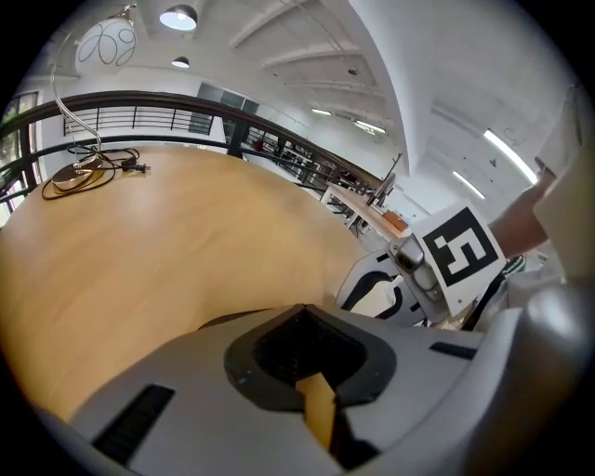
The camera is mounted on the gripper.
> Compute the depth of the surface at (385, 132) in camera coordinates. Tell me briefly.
About 380cm from the camera.
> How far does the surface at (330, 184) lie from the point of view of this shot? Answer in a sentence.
It's roughly 125cm from the lens.
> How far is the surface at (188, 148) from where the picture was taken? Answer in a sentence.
It's 46cm away.
